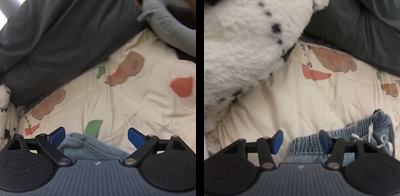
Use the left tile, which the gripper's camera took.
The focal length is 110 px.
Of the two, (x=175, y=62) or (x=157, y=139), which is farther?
(x=175, y=62)

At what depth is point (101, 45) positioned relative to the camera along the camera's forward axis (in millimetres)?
336

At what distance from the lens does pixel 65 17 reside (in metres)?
0.270

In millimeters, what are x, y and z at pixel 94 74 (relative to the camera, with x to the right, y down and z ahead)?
(-14, -84, 390)

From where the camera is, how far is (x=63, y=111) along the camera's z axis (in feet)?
1.206

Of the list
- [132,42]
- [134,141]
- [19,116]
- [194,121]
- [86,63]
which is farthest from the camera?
[19,116]

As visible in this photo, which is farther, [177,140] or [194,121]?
[194,121]

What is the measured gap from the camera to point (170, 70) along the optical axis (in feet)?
0.800

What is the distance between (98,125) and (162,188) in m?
0.266

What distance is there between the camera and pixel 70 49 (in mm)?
333

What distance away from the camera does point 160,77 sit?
0.258 metres

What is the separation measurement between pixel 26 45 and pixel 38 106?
262mm

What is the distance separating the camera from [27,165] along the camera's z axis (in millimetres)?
45

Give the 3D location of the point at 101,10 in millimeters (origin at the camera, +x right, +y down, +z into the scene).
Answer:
(11, -267, 266)

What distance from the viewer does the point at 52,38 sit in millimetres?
307

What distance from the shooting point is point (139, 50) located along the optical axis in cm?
31.1

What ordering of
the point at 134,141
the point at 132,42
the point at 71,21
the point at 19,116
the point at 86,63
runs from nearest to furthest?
the point at 134,141 → the point at 71,21 → the point at 132,42 → the point at 86,63 → the point at 19,116

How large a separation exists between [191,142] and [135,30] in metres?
0.357

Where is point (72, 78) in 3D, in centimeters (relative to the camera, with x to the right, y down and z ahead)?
(-9.7, -7.7, 41.8)

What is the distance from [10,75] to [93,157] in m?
0.455

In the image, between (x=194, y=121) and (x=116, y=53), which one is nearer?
(x=194, y=121)

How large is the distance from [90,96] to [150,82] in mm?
183

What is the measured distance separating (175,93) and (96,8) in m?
0.330
